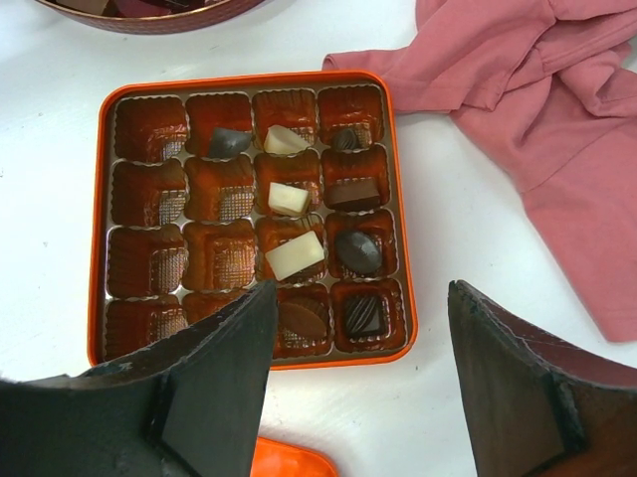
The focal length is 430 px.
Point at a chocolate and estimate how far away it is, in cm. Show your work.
Position in the image: (357, 250)
Edge pixels: (336, 251), (380, 251)
Apparent size = 380 - 336 = 44 px
Real size ≈ 2.9 cm
Depth = focal length × real size / apparent size = 430 × 2.9 / 44 = 28.3 cm
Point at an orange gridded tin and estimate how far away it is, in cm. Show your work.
Position in the image: (187, 228)
Edge pixels: (94, 231), (403, 214)
Apparent size = √((403 - 94)² + (231 - 214)²) = 309 px
Real size ≈ 18.2 cm
Depth = focal length × real size / apparent size = 430 × 18.2 / 309 = 25.3 cm
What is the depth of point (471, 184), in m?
0.325
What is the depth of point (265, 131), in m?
0.300
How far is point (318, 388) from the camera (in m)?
0.289
